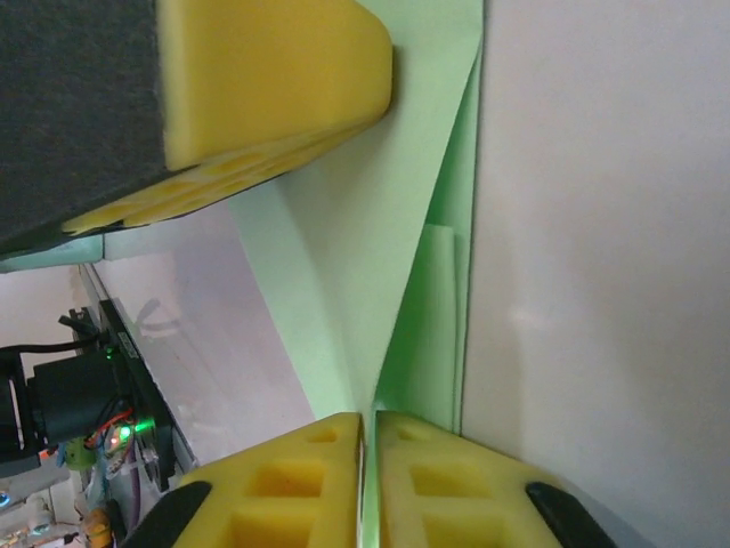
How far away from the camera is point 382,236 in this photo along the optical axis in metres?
0.092

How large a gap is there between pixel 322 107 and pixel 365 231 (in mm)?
33

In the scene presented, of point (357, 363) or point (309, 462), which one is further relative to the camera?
point (357, 363)

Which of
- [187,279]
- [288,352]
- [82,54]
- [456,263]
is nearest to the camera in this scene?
[82,54]

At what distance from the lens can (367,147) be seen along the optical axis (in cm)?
9.1

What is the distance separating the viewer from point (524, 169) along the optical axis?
0.065 m

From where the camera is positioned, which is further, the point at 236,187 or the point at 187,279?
the point at 187,279

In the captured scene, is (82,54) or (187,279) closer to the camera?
(82,54)

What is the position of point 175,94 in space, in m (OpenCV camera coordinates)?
(-0.024, -0.023, 0.056)

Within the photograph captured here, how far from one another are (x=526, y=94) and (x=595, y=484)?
5.6cm

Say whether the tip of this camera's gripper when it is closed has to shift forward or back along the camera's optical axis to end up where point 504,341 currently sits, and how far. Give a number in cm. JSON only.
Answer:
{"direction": "back", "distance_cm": 2.2}

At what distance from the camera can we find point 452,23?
0.229 ft

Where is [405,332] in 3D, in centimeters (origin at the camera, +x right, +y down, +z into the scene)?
(0.9, 1.2, 9.1)

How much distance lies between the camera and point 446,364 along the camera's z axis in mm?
82

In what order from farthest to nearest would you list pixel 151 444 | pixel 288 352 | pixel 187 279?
pixel 151 444
pixel 187 279
pixel 288 352

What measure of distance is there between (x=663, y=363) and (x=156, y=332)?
11.32 inches

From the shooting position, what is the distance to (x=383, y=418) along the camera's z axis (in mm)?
84

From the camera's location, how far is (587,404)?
6.3 centimetres

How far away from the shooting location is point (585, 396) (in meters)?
0.063

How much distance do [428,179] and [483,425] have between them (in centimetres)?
4.4

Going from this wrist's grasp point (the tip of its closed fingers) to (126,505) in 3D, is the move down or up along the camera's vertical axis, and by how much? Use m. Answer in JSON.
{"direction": "down", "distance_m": 0.272}

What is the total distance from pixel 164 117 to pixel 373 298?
5.5 cm

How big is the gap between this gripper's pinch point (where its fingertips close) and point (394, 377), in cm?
1.3

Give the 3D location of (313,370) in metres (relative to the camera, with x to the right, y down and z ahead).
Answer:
(-0.014, 0.027, 0.125)

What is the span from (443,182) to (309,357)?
69 mm

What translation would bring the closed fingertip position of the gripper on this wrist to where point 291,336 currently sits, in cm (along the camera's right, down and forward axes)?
(-2.2, -1.5, 3.9)

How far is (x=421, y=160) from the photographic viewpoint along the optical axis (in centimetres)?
8.0
